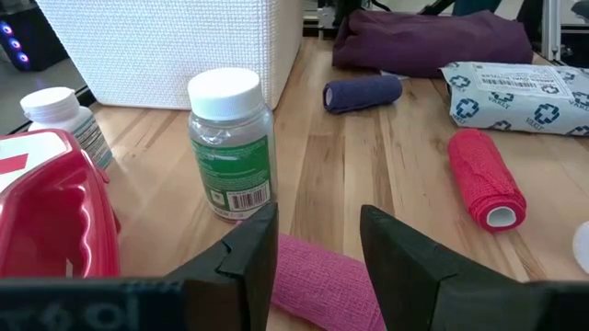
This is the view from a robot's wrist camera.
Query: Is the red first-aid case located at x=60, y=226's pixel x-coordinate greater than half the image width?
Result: no
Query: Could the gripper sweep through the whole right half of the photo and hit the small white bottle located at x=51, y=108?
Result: no
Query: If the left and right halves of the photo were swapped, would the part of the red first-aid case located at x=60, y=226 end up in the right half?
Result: yes
